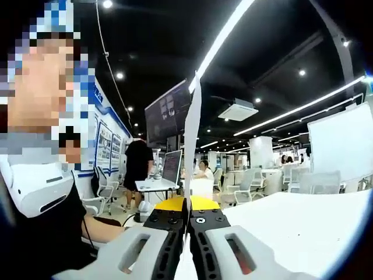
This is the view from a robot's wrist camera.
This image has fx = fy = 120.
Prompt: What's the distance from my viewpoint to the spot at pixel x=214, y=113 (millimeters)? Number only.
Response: 3953

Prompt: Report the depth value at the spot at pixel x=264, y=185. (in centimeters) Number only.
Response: 268.1

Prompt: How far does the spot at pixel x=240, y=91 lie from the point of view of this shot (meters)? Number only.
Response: 2.782

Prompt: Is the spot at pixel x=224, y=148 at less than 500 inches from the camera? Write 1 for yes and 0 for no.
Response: 1

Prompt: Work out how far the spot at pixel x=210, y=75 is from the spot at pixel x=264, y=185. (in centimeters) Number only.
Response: 310.1

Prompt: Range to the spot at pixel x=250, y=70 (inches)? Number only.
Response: 80.1

